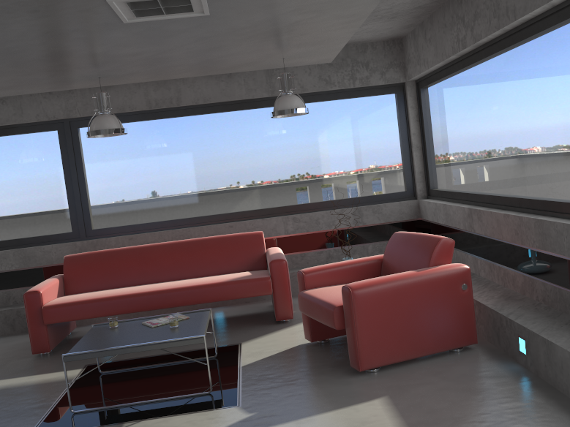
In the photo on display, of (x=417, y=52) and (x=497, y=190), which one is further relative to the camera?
(x=417, y=52)

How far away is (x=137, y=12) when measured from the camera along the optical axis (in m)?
4.22

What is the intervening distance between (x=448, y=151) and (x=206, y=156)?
2.96 m

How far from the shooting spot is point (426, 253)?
16.8 feet

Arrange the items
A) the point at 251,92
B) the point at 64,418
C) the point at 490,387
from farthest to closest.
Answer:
the point at 251,92 → the point at 64,418 → the point at 490,387

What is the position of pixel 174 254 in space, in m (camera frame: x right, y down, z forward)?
(-1.23, 0.45, 7.24)

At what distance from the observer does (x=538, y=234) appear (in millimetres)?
4881

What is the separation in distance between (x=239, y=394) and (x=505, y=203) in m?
2.90

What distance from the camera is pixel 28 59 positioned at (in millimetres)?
5144

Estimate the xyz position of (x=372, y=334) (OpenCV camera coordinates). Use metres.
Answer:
(0.64, 0.88, 4.69)

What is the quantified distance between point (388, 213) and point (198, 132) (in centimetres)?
260

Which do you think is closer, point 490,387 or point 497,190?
point 490,387

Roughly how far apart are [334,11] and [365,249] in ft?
13.4

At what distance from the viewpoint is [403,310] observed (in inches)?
187

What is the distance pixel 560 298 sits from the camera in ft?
15.2

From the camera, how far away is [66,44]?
4.76 metres

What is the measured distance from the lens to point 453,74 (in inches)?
269

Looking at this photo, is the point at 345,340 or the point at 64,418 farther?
the point at 345,340

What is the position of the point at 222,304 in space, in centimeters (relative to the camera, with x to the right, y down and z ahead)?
(-76, 110, 783)

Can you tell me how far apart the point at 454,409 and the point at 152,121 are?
549 centimetres

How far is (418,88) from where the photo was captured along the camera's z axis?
809 centimetres

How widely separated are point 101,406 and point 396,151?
502 centimetres

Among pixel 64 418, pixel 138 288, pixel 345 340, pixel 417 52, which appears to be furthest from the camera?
pixel 417 52
